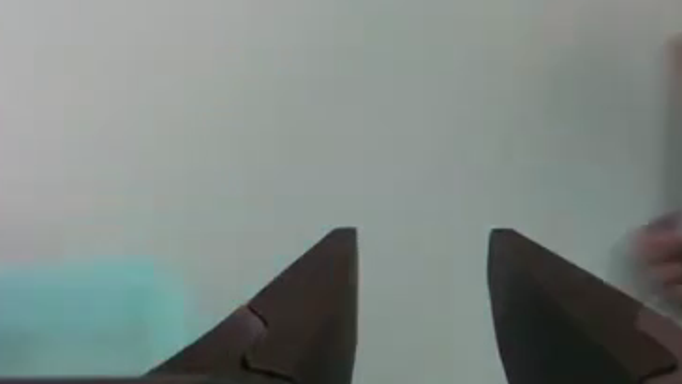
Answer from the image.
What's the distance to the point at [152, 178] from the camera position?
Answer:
Around 32.5 cm.
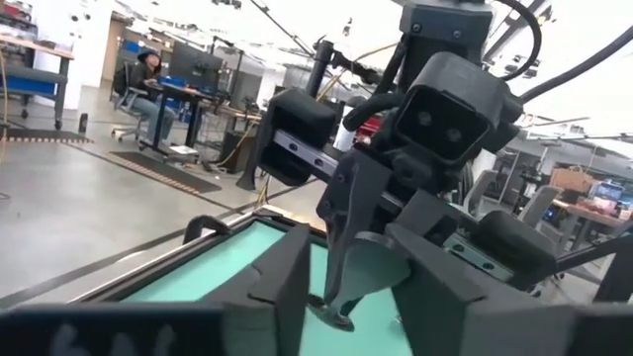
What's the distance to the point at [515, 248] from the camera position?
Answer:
Around 17.8 cm.
